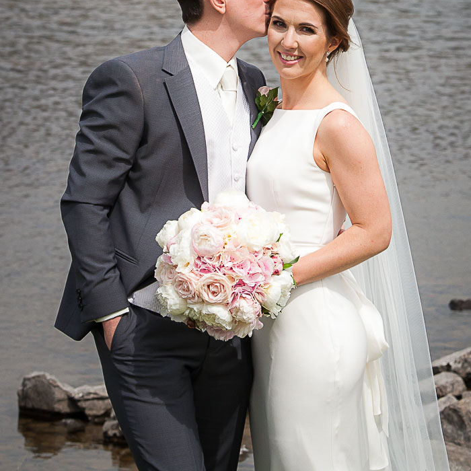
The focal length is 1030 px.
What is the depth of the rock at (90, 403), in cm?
582.0
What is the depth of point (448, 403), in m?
5.773
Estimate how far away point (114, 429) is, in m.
5.617
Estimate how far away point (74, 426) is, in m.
5.812
